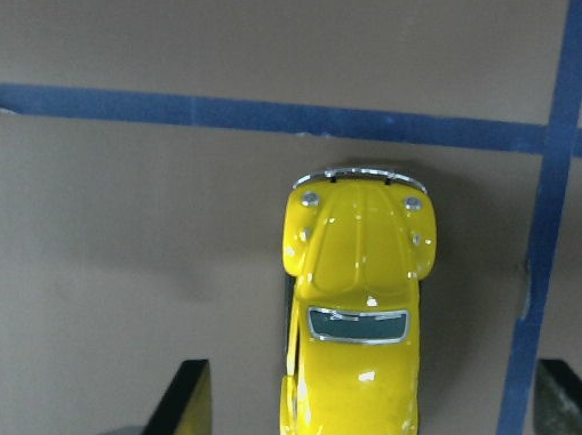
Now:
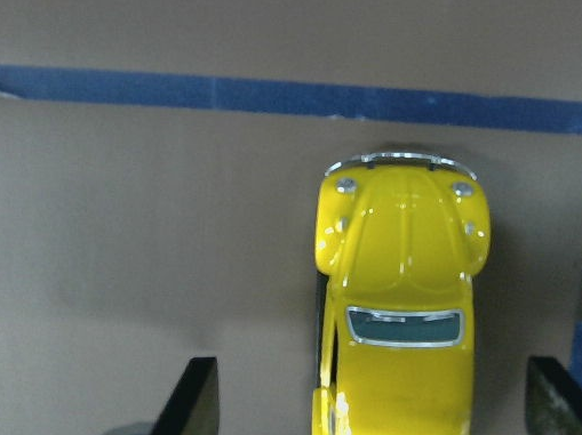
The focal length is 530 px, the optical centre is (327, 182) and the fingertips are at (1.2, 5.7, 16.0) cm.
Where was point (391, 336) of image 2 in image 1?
[346, 333]
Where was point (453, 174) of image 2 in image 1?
[406, 188]
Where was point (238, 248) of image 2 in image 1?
[216, 248]
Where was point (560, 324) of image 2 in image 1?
[502, 319]
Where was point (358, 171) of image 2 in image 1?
[321, 185]
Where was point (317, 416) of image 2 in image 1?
[284, 398]
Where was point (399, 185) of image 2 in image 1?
[357, 199]
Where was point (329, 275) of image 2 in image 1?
[295, 277]
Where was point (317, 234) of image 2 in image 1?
[284, 241]
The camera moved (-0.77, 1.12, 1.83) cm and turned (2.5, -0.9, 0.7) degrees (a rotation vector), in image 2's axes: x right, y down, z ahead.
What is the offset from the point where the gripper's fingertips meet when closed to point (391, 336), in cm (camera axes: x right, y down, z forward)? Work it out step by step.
Same point in image 1: (346, 333)
Lens distortion: small
Corrected for the turn = (346, 333) rotated by (-2.5, 0.9, -0.7) degrees = (357, 358)
Disparity in x = 357 - 391 = -34 px
Pixels from centre = 357 - 327 = 30 px
Depth = (focal length * move right - pixels from centre * move ahead) / disparity = (530 * (-0.77) - 30 * 1.83) / (-34) = (-408.1 - 54.9) / (-34) = -463 / (-34) = 13.6 cm
Right of the camera = (x - centre x) * depth / focal length = (391 - 327) * 13.6 / 530 = 1.6 cm
Down from the camera = (y - centre y) * depth / focal length = (336 - 182) * 13.6 / 530 = 4.0 cm
From the fingertips = (right, down, depth) - fingertips = (1.6, 4.0, 13.6) - (1.2, 5.7, 16.0) = (0.4, -1.7, -2.4) cm
If I closed now, would that point be between the fingertips? no
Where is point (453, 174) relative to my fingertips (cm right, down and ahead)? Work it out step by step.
Same point in image 1: (406, 188)
Lens distortion: small
Corrected for the turn = (406, 188) rotated by (-2.5, 0.9, -0.7) degrees = (415, 210)
Disparity in x = 415 - 453 = -38 px
Pixels from centre = 415 - 327 = 88 px
Depth = (focal length * move right - pixels from centre * move ahead) / disparity = (530 * (-0.77) - 88 * 1.83) / (-38) = (-408.1 - 161.04) / (-38) = -569.14 / (-38) = 15.0 cm
Right of the camera = (x - centre x) * depth / focal length = (453 - 327) * 15.0 / 530 = 3.6 cm
Down from the camera = (y - centre y) * depth / focal length = (174 - 182) * 15.0 / 530 = -0.2 cm
From the fingertips = (right, down, depth) - fingertips = (3.6, -0.2, 15.0) - (1.2, 5.7, 16.0) = (2.4, -5.9, -1.0) cm
If I closed now, would that point be between the fingertips? no
